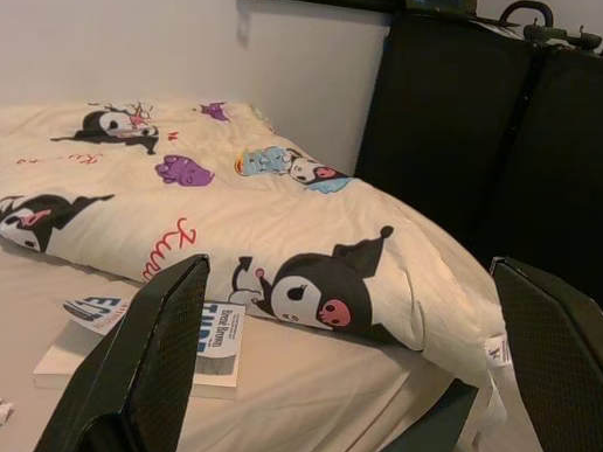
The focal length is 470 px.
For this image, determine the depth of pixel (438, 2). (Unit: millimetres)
1401 millimetres
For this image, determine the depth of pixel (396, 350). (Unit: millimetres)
607 millimetres
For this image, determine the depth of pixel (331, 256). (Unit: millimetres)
600 millimetres
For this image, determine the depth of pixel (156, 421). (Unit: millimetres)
78 millimetres
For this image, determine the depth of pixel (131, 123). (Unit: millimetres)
1026 millimetres
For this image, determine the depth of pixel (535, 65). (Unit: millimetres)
1089 millimetres
